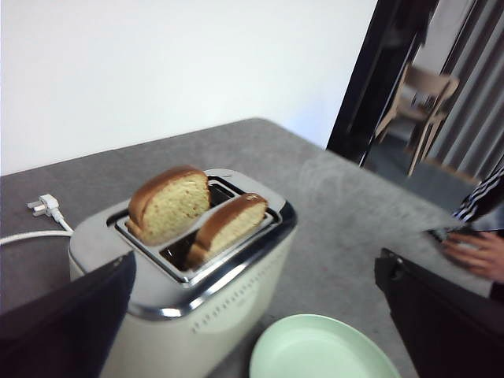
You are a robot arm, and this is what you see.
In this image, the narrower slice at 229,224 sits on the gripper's left.
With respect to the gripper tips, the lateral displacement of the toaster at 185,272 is 68 millimetres left.
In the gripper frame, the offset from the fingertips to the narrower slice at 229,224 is 28 millimetres left, 85 millimetres down and 204 millimetres forward.
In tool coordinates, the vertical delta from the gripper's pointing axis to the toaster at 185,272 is 118 millimetres down.
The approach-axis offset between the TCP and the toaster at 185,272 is 172 millimetres.
